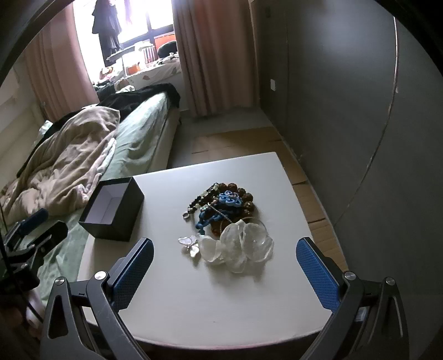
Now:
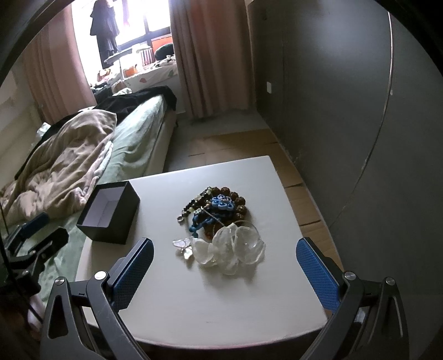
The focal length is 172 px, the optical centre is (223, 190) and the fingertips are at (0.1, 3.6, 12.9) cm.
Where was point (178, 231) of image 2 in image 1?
[184, 228]
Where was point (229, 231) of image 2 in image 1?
[237, 228]
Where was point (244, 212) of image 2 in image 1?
[252, 208]
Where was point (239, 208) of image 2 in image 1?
[247, 204]
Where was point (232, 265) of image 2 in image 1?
[240, 263]
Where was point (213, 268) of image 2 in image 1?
[220, 266]
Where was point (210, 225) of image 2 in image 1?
[217, 222]
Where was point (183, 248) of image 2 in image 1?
[189, 246]
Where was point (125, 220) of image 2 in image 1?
[128, 217]
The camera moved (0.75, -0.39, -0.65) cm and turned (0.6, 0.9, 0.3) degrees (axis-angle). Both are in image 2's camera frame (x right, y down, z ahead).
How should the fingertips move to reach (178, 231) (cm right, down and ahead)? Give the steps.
Match in image 1: (184, 228)
Lens distortion: small
Corrected for the turn = (184, 228) rotated by (-0.6, -0.9, -0.3) degrees = (181, 230)
Disparity in x = 181 − 178 = 3 px, too small to triangulate
Estimated depth ≈ 28.4 cm
Right of the camera ≈ -7.8 cm
Down from the camera ≈ 7.1 cm
Offset = (right, down, depth) − fingertips = (-7.8, 7.1, 28.4) − (0.1, 3.6, 12.9) = (-7.9, 3.5, 15.5) cm
Between the fingers? no
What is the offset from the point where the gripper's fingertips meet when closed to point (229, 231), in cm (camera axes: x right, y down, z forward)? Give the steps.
Match in image 1: (237, 228)
Lens distortion: small
Corrected for the turn = (237, 228) rotated by (-0.6, -0.9, -0.3) degrees = (235, 230)
Disparity in x = 235 − 229 = 6 px, too small to triangulate
Estimated depth ≈ 23.9 cm
Right of the camera = (x − centre x) × depth ÷ focal length = (229 − 223) × 23.9 ÷ 172 = 0.8 cm
Down from the camera = (y − centre y) × depth ÷ focal length = (231 − 190) × 23.9 ÷ 172 = 5.7 cm
Offset = (right, down, depth) − fingertips = (0.8, 5.7, 23.9) − (0.1, 3.6, 12.9) = (0.7, 2.1, 11.0) cm
Between the fingers? no
